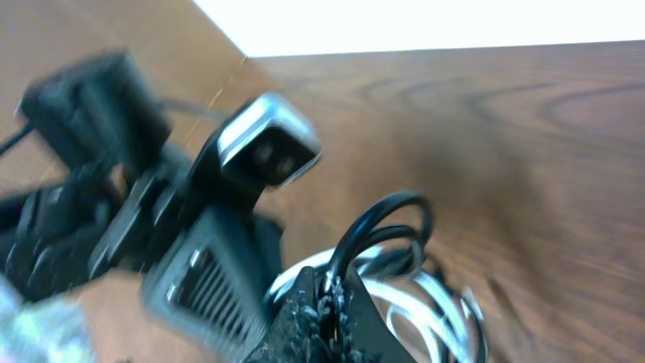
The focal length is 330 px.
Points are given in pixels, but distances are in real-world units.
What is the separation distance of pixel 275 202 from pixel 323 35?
36.3cm

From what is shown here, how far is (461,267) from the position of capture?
0.354 meters

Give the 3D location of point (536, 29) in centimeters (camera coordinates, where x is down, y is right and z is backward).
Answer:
(-19.3, 27.9, -41.6)

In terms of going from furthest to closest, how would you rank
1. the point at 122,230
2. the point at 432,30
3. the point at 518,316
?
the point at 432,30, the point at 518,316, the point at 122,230

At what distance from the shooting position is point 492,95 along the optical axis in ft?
1.430

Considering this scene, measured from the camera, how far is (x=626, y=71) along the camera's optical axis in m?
0.355

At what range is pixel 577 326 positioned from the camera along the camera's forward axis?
0.278m

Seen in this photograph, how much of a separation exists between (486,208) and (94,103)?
375mm

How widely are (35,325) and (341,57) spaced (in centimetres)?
97.9

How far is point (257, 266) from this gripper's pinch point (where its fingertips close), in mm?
76

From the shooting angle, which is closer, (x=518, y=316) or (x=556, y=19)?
(x=518, y=316)

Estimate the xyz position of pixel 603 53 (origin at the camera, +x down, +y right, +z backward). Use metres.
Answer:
(-0.147, 0.331, -0.378)

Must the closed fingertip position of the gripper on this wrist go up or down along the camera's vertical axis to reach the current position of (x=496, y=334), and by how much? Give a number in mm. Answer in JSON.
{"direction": "down", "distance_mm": 112}

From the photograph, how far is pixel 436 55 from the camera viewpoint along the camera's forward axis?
53.0cm

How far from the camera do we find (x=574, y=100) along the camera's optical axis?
37.1cm

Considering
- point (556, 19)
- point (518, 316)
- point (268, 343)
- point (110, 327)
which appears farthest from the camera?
point (110, 327)

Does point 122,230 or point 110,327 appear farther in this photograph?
point 110,327

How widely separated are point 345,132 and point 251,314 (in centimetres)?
45.2

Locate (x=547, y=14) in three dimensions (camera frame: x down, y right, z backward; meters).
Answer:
(-0.198, 0.273, -0.387)

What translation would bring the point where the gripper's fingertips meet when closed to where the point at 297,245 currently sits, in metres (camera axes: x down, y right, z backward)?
(0.066, -0.033, -0.407)

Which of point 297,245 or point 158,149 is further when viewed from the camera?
point 297,245

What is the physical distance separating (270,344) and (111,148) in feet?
0.615

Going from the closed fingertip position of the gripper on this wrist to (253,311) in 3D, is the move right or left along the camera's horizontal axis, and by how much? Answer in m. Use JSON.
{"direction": "left", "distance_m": 0.029}

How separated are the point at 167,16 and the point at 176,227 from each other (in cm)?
84.2

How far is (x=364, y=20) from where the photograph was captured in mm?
571

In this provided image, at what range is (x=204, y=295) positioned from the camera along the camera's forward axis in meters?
0.155

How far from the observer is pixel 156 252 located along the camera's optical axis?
0.169m
